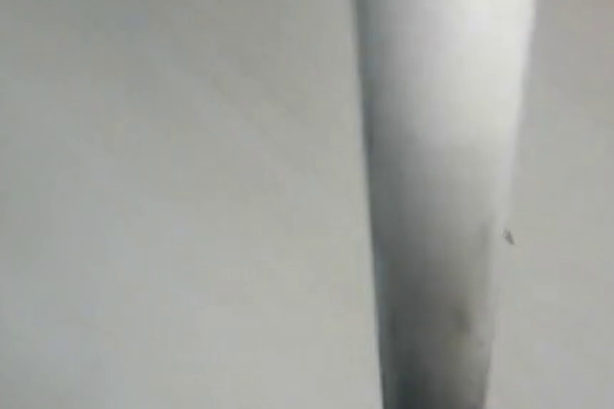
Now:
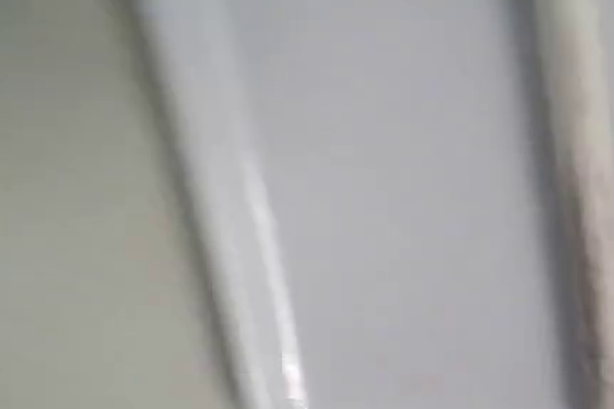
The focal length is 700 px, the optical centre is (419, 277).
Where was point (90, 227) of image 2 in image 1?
out of view
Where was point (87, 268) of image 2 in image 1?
out of view
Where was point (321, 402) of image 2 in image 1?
out of view
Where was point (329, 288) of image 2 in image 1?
out of view
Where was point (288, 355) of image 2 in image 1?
out of view
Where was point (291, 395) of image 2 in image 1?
out of view
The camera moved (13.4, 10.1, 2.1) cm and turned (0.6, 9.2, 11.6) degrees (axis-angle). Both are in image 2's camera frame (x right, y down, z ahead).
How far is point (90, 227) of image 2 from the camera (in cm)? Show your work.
Match in image 1: out of view, so can't triangulate
Estimated depth ≈ 21.6 cm
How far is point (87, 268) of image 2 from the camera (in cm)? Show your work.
Match in image 1: out of view, so can't triangulate
Estimated depth ≈ 22.2 cm
